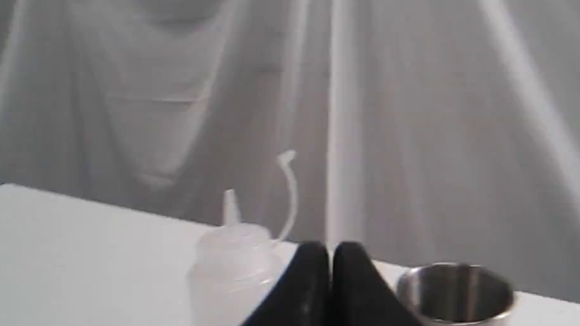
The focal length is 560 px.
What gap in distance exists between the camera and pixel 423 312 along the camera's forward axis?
47.2cm

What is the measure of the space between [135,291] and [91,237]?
0.182 m

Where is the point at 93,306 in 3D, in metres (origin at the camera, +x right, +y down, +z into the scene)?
(-0.221, 0.162, 0.653)

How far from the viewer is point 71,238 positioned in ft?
2.699

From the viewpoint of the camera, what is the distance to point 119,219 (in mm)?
885

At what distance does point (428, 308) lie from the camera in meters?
0.473

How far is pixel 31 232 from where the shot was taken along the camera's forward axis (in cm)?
84.2

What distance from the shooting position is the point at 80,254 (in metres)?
0.776

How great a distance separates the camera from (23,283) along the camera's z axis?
2.311 feet

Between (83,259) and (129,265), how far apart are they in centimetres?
6.8

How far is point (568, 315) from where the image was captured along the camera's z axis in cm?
61.3

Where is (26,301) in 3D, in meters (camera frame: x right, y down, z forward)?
(-0.299, 0.158, 0.667)

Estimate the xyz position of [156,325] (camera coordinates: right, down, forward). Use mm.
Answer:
(-142, 173, 615)

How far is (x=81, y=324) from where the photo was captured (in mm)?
621

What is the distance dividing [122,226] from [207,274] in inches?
19.63
